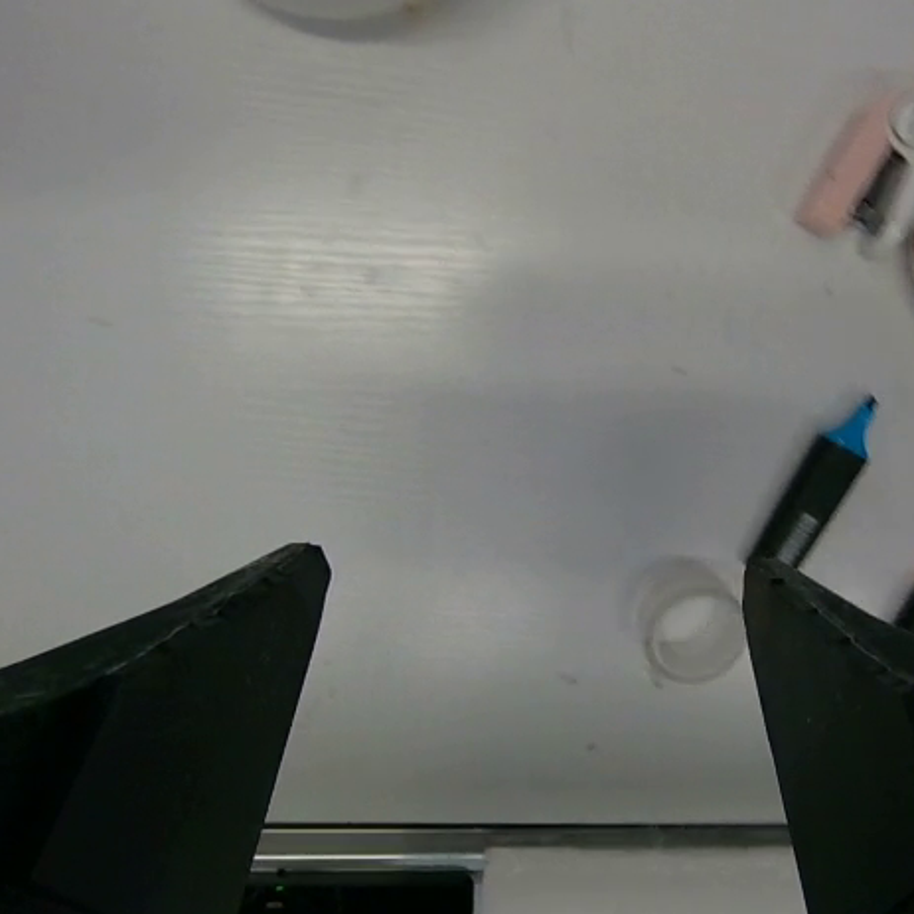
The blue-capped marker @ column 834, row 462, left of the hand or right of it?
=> right
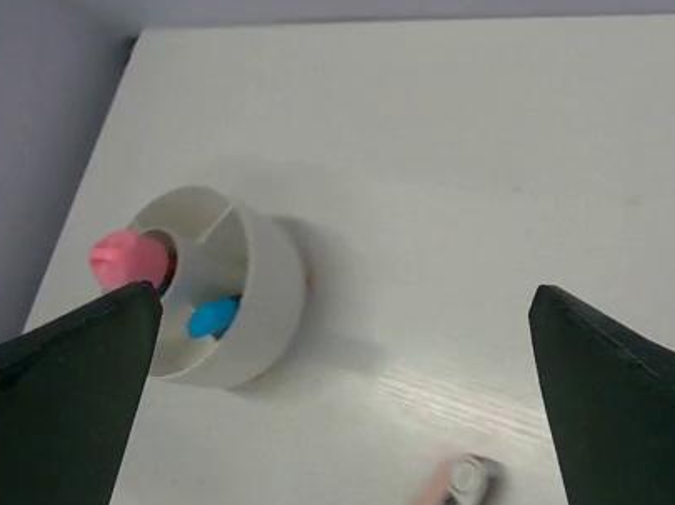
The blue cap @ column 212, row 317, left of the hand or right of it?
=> left
